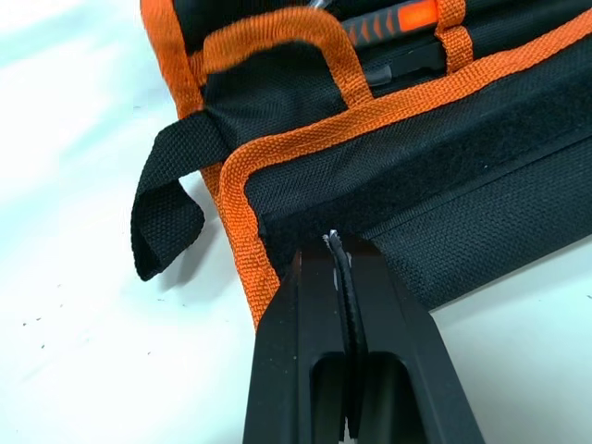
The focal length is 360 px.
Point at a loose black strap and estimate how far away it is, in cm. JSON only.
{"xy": [165, 216], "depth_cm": 10.9}
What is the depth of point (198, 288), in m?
0.121
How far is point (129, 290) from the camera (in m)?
0.126
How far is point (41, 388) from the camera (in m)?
0.114
